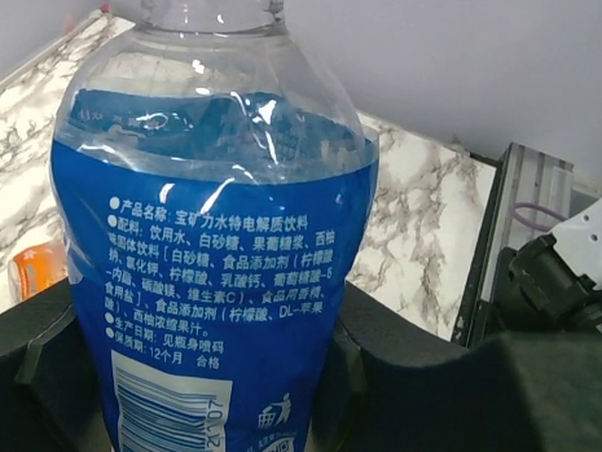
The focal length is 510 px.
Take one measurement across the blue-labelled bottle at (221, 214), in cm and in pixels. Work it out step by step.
Real size ≈ 5.2 cm
Opposite edges: (62, 214), (368, 214)
Size in the image = 368 - 62 = 306 px
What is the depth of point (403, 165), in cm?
73.7
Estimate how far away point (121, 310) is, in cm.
8.2
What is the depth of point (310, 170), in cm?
7.8
